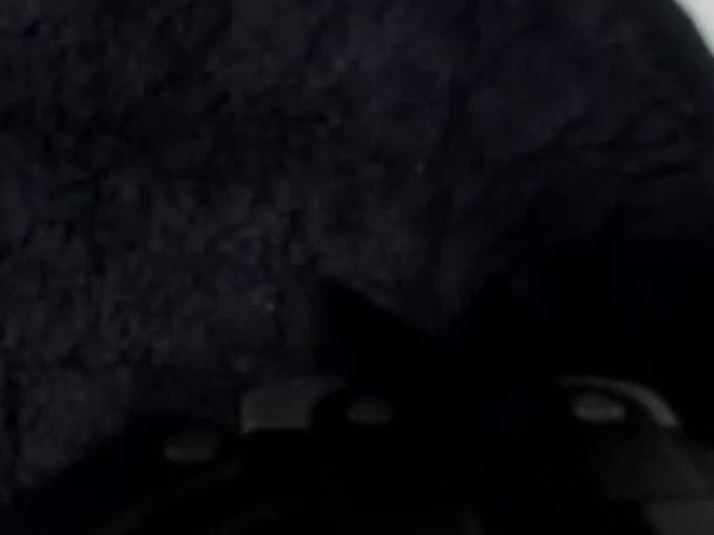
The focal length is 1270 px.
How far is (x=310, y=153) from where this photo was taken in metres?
0.156

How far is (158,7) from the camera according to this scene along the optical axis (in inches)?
5.87

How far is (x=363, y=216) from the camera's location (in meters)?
0.159

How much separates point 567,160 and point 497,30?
0.059 feet

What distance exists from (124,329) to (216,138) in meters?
0.029

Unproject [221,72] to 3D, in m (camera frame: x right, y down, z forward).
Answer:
(-0.017, -0.024, 0.152)

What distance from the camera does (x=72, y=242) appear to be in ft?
0.523

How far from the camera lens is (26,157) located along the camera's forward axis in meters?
0.155

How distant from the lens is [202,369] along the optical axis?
0.544 feet

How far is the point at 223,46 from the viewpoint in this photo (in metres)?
0.151

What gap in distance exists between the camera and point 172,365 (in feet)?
0.544

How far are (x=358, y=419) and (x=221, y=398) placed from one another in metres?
0.043

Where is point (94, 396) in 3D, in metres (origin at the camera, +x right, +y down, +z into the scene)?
(-0.035, 0.017, 0.167)

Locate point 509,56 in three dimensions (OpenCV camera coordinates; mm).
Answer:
(17, -25, 152)

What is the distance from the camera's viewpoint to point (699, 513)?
0.109 m
